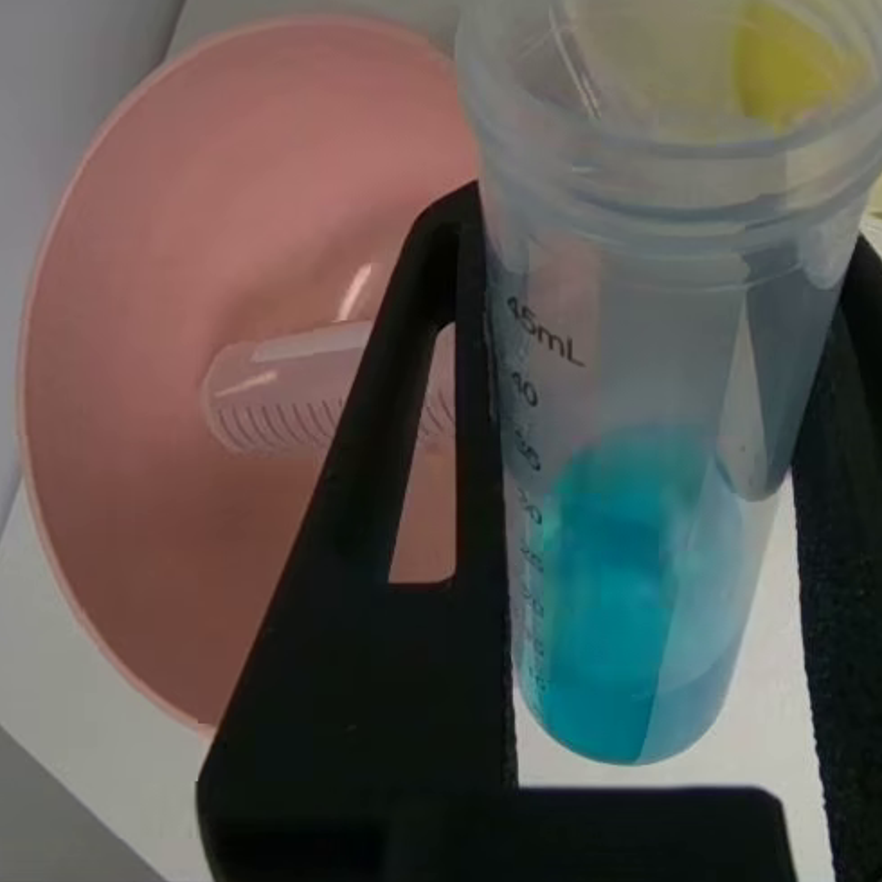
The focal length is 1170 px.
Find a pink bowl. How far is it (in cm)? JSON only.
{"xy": [276, 153], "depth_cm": 28.4}
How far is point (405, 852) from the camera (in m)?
0.062
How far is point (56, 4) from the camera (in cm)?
32.1
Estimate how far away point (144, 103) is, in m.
0.258
